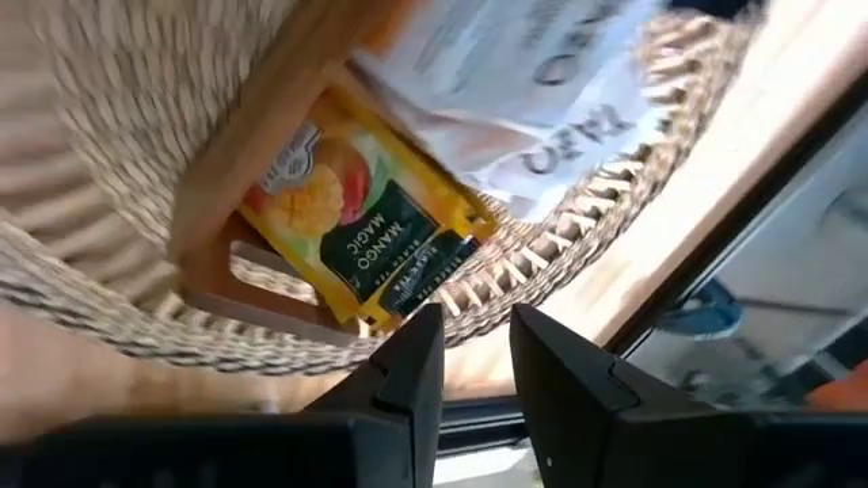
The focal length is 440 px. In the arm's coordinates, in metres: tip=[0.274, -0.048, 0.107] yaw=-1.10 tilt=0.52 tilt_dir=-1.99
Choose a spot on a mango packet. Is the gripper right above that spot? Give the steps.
Mango packet: pixel (372, 221)
Where the gripper would land: (420, 197)
Offset right in the picture ≈ -0.015 m
Offset up in the picture ≈ -0.010 m
Picture right, in the arm's axes = (cos(yaw), sin(yaw)) = (cos(-1.10), sin(-1.10)) = (0.454, -0.891)
Picture up, in the arm's axes = (-sin(yaw), cos(yaw)) = (0.891, 0.454)
Move = offset right * picture right + offset up * picture up = -0.015 * (0.454, -0.891) + (-0.010) * (0.891, 0.454) = (-0.016, 0.009) m
New position = tip + move = (0.274, -0.048) + (-0.016, 0.009) = (0.258, -0.039) m
Length of the move = sqrt((-0.016)^2 + 0.009^2) = 0.018 m
Lined up (within 0.02 m)? 0.018 < 0.02, so yes
